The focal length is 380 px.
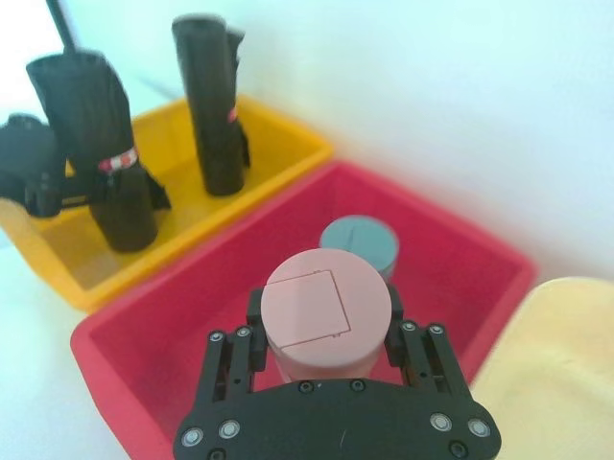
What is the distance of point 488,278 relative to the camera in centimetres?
26.1

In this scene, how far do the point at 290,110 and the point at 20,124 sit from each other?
0.217 metres

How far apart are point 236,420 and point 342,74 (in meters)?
0.278

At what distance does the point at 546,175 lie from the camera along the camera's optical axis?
0.244 meters

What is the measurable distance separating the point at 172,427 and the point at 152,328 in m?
0.062

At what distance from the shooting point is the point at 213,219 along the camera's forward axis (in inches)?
10.12

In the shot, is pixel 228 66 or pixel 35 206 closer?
pixel 35 206

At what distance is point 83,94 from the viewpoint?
0.228 metres

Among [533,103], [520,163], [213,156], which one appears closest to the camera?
[533,103]

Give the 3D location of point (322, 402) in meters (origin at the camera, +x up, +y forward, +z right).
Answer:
(-0.049, 0.107, 0.004)

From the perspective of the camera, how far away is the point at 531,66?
217 millimetres

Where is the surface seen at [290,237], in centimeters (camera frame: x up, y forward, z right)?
(-0.6, 30.2, -1.5)

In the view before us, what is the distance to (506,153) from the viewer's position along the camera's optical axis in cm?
25.5

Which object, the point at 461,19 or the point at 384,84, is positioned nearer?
the point at 461,19

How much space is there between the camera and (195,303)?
254mm

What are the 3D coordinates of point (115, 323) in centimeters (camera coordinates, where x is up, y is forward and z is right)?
(-5.3, 21.1, -10.9)

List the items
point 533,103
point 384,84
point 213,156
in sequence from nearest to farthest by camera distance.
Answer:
1. point 533,103
2. point 384,84
3. point 213,156

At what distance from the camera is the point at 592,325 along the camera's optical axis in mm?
236

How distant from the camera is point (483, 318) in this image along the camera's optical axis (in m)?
0.281

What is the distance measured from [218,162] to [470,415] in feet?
0.915

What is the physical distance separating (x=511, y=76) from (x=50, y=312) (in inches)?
14.11

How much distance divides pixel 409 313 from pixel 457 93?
161 millimetres
